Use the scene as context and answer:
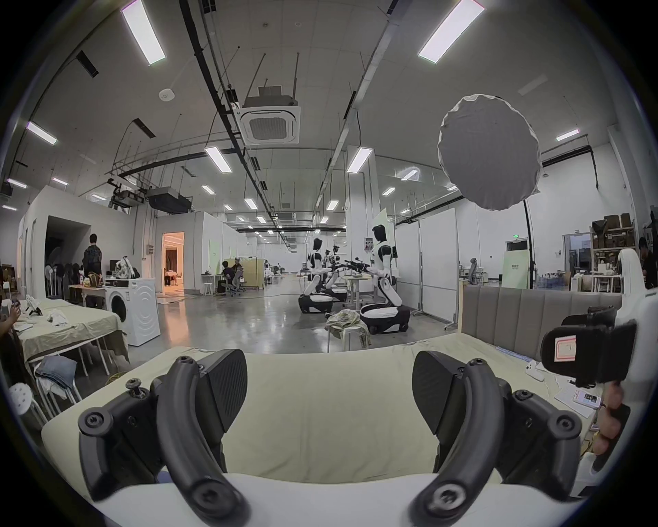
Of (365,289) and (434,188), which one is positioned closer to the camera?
(365,289)

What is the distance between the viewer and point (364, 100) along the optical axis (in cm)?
372.2

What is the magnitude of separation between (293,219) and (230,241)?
308.2cm

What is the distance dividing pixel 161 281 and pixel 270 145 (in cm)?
638.4

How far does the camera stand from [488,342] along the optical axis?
85.7cm

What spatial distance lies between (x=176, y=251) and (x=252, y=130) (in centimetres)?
606.0

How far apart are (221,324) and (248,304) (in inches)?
77.59

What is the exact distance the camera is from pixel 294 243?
27.623 ft

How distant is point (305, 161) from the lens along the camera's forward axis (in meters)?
6.814

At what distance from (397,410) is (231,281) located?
23.484 ft

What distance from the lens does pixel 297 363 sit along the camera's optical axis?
91.7cm

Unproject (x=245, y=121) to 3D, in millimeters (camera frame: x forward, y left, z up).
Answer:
(2325, 1309, 2237)

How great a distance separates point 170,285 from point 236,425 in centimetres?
809.3

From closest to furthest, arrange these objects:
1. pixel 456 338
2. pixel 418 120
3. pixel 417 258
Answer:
pixel 456 338 < pixel 417 258 < pixel 418 120

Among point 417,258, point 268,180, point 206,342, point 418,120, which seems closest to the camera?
point 206,342

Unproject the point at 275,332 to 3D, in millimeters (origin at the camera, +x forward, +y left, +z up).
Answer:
(2879, 850, -1069)

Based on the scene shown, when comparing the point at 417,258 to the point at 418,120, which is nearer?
the point at 417,258

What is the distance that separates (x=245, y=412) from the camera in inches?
19.51

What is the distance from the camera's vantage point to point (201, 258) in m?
6.012

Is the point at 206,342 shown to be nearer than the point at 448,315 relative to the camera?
Yes

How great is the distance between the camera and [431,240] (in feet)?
10.022

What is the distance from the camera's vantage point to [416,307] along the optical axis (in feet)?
11.651

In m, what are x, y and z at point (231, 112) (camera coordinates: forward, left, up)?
(2.278, 1.606, 2.489)
